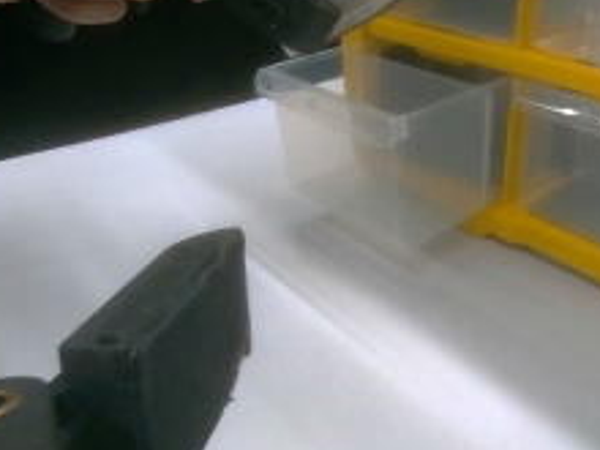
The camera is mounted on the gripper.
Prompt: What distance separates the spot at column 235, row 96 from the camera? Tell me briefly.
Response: It's 0.600 meters away.

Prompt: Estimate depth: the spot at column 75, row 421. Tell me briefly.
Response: About 0.068 meters from the camera.

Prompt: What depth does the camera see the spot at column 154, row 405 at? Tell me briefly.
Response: Its depth is about 0.069 meters.

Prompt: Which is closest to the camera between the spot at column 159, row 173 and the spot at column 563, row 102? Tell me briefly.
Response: Should be the spot at column 563, row 102.

